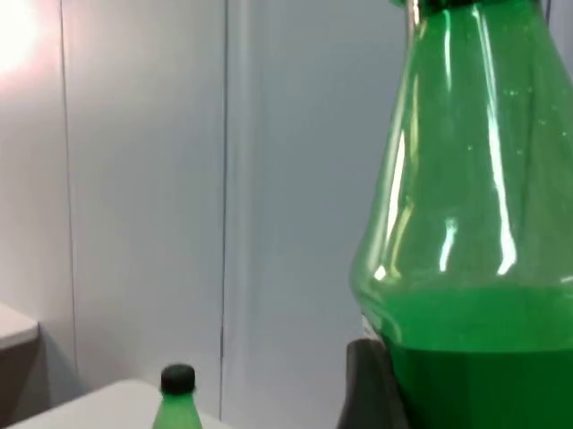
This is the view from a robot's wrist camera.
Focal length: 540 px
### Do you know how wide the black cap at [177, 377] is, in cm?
2.8 centimeters

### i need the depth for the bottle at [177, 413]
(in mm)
464 millimeters

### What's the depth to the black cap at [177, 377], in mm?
465 millimeters

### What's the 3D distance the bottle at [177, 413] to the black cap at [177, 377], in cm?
3.0 centimeters

